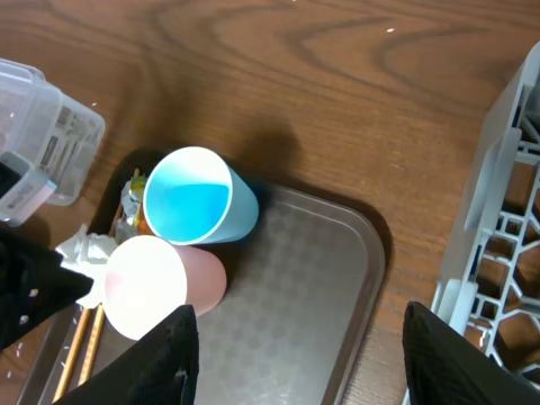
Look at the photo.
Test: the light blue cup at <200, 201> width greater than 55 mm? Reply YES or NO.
YES
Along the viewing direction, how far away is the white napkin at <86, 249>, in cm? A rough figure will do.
36 cm
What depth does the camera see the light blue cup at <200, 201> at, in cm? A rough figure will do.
34 cm
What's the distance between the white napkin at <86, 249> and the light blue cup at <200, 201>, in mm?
131 mm
